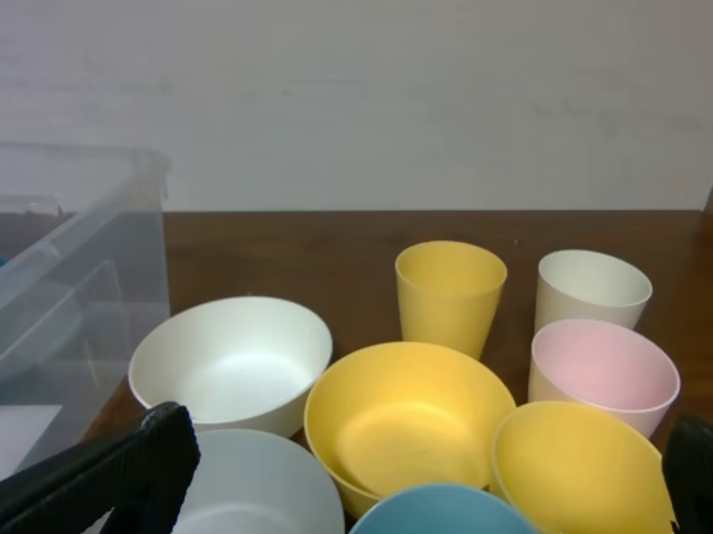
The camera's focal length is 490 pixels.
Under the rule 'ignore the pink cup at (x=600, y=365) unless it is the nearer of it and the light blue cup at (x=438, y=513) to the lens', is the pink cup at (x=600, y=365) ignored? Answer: yes
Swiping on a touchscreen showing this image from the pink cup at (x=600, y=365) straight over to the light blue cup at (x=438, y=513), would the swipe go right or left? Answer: left
